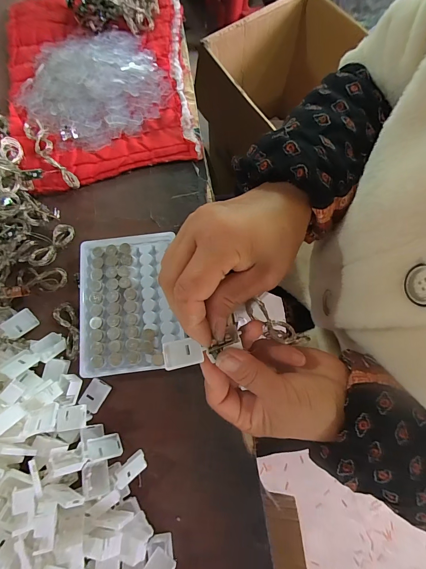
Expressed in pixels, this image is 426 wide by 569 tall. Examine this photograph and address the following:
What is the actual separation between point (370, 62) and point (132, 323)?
0.312 meters

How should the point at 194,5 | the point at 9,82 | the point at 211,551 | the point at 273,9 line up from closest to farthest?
the point at 211,551, the point at 9,82, the point at 273,9, the point at 194,5

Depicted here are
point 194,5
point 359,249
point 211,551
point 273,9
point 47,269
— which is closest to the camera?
point 359,249

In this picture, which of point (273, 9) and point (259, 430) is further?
point (273, 9)

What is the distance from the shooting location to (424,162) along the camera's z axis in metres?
0.165

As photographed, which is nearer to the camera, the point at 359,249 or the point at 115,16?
the point at 359,249

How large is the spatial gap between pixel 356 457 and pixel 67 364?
0.250 metres

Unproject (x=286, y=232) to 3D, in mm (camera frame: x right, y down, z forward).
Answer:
(48, -33, 194)

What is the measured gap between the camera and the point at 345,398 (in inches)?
8.40

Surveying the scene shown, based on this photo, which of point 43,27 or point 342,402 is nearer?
point 342,402

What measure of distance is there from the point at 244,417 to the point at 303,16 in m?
0.981

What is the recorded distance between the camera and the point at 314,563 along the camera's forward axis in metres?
0.841

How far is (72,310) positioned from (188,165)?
20.4 cm

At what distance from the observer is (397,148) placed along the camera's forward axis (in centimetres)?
19.1

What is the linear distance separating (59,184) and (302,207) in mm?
272

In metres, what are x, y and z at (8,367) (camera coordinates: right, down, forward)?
(-0.173, 0.070, 0.253)

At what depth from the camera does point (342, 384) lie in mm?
220

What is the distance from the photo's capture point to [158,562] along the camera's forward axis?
9.16 inches

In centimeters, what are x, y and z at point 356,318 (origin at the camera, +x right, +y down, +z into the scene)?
(10.7, 2.5, 22.4)

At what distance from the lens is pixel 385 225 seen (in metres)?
0.188

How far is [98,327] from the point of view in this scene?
27.5cm

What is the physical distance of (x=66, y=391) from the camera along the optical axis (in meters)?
0.270

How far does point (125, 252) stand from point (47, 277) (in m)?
0.088
